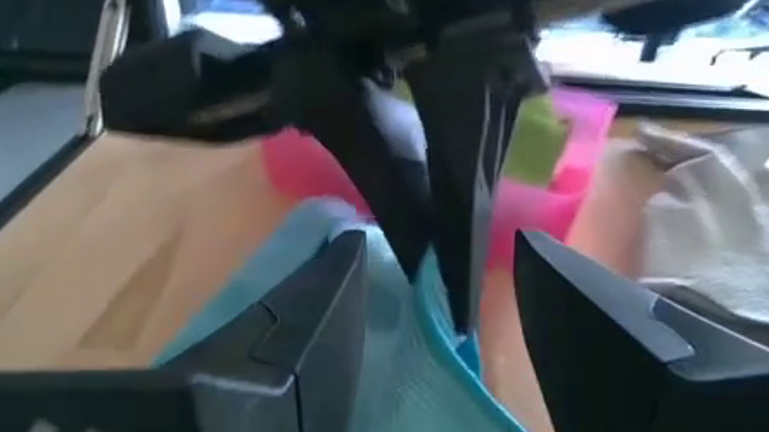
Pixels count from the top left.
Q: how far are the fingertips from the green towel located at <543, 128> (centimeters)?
35 cm in a straight line.
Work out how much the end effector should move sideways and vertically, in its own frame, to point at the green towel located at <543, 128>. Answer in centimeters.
It's 11 cm to the right and 8 cm down.
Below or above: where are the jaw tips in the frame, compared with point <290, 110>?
In the frame, the jaw tips are below point <290, 110>.
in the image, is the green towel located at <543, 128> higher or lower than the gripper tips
In the image, the green towel located at <543, 128> appears higher than the gripper tips.
